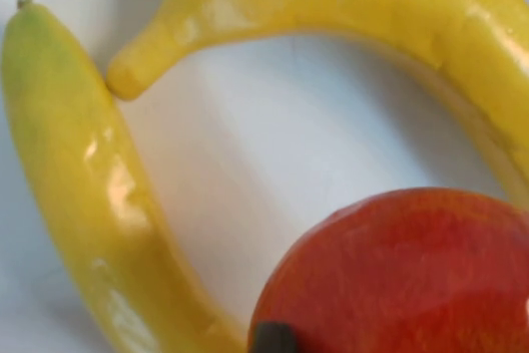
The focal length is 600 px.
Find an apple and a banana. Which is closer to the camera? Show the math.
Apple: pixel (419, 297), depth: about 9.1 cm
Banana: pixel (145, 299), depth: about 18.4 cm
Comparison: 9.1 < 18.4
Closer to the camera: apple
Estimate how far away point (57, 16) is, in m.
0.19
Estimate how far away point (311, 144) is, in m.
0.20
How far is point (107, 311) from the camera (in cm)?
18.3
